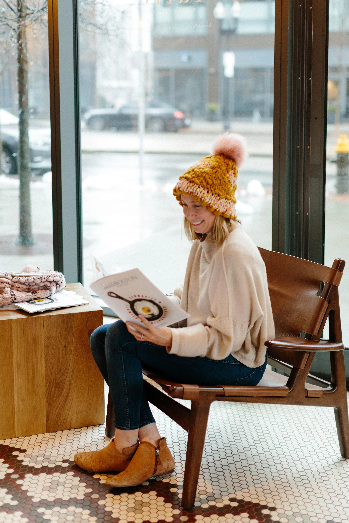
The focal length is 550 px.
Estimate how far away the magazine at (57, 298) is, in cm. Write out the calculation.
Opposite edges: (19, 307), (81, 296)
Real size ≈ 26.0 cm
Size in pixels = √((81 − 19)² + (307 − 296)²) = 63 px
Distance = focal length × real size / size in pixels = 550 × 26.0 / 63 = 227.0 cm
